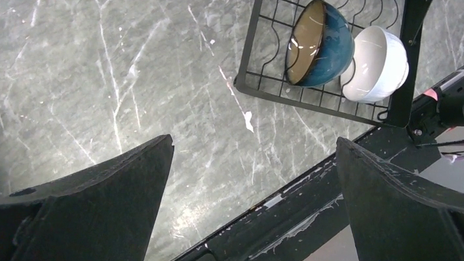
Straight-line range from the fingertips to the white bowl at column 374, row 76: 30.1 centimeters.
